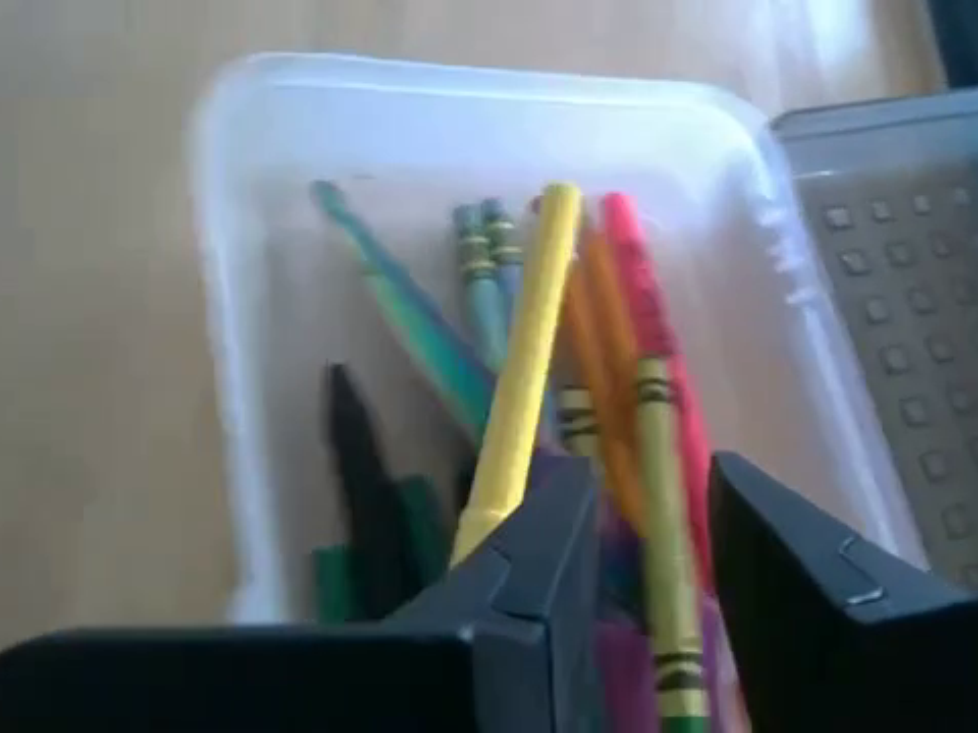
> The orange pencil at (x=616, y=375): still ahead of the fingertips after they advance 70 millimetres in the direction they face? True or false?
false
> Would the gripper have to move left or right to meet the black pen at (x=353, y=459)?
Left, no doubt.
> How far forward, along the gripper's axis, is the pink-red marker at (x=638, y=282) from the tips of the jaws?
Roughly 7.4 centimetres ahead of the tips.
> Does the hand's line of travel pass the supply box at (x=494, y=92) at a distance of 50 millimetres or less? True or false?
false
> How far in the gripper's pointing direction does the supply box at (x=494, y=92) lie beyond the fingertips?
8.2 centimetres ahead.
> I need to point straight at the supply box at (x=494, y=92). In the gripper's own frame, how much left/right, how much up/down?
Go 3.3 centimetres left and 6.2 centimetres up.
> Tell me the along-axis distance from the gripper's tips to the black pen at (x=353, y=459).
2.8 centimetres along the approach axis.
